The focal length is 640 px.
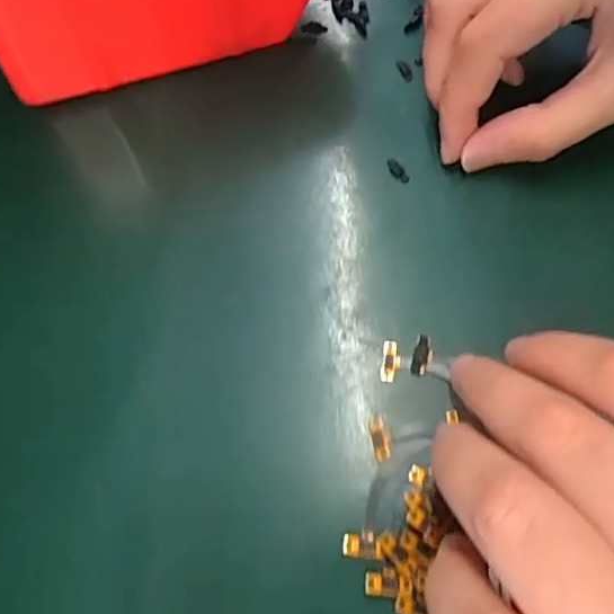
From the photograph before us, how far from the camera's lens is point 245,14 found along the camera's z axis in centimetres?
22.3

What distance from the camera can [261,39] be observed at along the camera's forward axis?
0.23 m

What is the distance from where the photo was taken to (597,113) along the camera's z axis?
0.18 meters

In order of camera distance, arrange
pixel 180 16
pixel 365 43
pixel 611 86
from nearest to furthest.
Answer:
pixel 611 86 → pixel 180 16 → pixel 365 43

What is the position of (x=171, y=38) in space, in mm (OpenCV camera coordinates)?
(-47, -95, 222)

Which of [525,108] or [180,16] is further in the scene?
[180,16]

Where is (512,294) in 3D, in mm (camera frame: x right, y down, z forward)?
(67, -4, 201)

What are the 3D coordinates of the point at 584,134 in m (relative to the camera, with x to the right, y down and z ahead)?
(0.089, -0.055, 0.189)

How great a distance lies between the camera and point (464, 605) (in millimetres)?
113

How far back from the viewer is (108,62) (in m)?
0.22

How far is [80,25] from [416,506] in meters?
0.18

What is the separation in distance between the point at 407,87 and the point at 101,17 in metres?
0.11

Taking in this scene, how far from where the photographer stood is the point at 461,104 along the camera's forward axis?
0.19 metres

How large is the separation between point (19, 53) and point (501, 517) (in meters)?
0.20

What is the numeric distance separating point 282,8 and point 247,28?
0.01 meters

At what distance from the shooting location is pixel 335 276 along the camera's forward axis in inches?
7.57

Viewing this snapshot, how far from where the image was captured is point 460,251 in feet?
0.66

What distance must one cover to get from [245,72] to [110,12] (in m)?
0.06

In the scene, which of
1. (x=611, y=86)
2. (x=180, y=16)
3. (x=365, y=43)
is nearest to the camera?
(x=611, y=86)

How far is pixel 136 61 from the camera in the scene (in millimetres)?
225

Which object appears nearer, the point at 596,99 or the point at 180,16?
the point at 596,99

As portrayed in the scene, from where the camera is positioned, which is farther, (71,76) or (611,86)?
(71,76)

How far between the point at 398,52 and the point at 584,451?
6.94 inches
